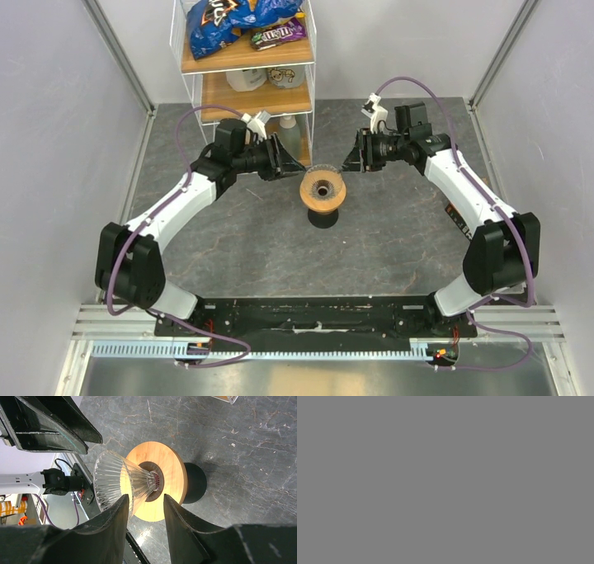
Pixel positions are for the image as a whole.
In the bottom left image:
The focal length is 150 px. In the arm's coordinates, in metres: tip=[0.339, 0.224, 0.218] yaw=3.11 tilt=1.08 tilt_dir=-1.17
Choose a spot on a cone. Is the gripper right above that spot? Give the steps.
Cone: at (116, 481)
Spot straight below the gripper: (207, 491)
Gap right in the image ≈ -0.067 m
Gap up in the image ≈ 0.018 m
Image right, in the arm's axes = (cos(yaw), sin(yaw)) = (cos(3.11), sin(3.11)) = (-1.000, 0.032)
Image up, in the arm's axes = (-sin(yaw), cos(yaw)) = (-0.032, -1.000)
Move = gap right × image right + gap up × image up = -0.067 × (-1.000, 0.032) + 0.018 × (-0.032, -1.000) = (0.066, -0.020) m
Target = tip + move = (0.339, 0.224) + (0.066, -0.020) = (0.405, 0.204) m
Distance to move = √(0.066² + (-0.020)²) = 0.069 m
Lined up (within 0.02 m)? 0.069 ≥ 0.02, so no
